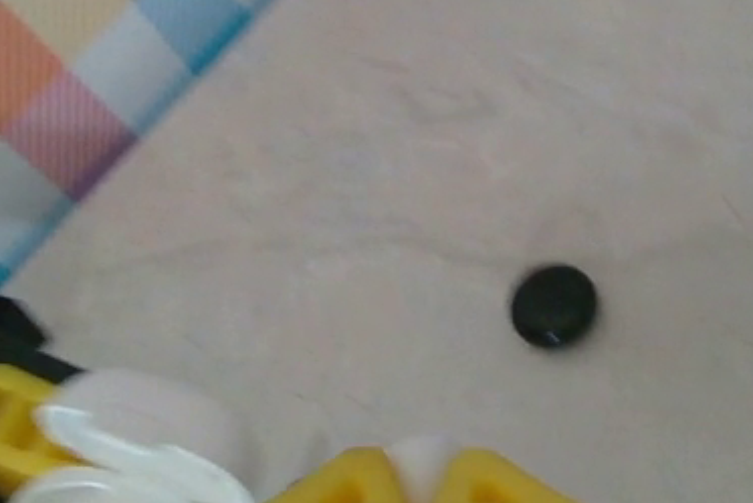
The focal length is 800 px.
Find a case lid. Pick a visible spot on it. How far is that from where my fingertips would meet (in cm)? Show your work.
Where the fingertips would meet: at (419, 502), depth ≈ 9.3 cm
Case lid: at (144, 427), depth ≈ 14.3 cm
Ahead = object depth - fingertip depth = 14.3 - 9.3 = 5.0 cm
Right of the fingertips ≈ -4.9 cm
Down from the fingertips ≈ 0.6 cm
Total distance = √(ahead² + right² + down²) = √(5.0² + (-4.9)² + 0.6²) = 7.0 cm
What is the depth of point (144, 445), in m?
0.142
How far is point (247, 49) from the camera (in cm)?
75.0
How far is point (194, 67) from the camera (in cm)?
81.8
